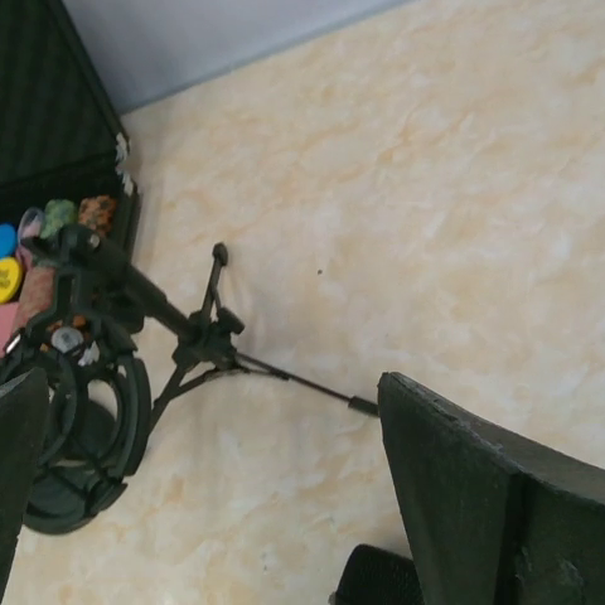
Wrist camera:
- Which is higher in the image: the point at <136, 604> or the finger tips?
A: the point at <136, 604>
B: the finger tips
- B: the finger tips
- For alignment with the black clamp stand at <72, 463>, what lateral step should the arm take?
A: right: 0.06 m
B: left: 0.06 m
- B: left: 0.06 m
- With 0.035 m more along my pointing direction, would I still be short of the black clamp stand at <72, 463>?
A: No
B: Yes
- A: No
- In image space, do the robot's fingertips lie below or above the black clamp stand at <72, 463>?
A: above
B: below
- A: above
